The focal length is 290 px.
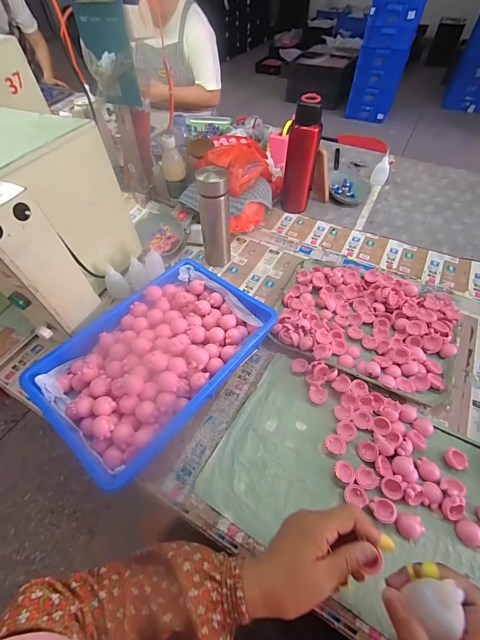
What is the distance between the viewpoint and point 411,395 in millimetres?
487

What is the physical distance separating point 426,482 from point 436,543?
0.072 metres

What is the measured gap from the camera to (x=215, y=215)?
0.616 m

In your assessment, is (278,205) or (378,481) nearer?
(378,481)

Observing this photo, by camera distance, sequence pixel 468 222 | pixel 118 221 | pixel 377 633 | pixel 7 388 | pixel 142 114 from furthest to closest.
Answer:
pixel 468 222
pixel 142 114
pixel 118 221
pixel 7 388
pixel 377 633

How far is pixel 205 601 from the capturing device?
0.277m

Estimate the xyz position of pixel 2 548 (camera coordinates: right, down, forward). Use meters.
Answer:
(-0.801, 0.771, 0.973)

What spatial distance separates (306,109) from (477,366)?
0.634 metres

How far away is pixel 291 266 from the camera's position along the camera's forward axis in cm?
71.5

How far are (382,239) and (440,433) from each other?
48.6cm

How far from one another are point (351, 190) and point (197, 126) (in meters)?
0.677

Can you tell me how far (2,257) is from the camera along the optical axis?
366 mm

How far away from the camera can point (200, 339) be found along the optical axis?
20.06 inches

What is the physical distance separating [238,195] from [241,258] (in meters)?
0.152

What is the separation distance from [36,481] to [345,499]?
1.201 metres

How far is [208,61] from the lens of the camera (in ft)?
3.895

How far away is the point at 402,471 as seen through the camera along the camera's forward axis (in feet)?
1.402

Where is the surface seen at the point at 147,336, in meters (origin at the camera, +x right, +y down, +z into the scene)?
(-0.163, 0.030, 0.512)

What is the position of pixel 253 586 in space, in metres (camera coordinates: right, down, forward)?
(0.013, 0.260, 0.285)

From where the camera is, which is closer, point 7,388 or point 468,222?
point 7,388

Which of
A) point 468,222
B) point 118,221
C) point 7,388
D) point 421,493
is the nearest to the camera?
point 421,493

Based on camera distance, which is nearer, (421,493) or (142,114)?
(421,493)

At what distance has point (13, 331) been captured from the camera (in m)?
0.593
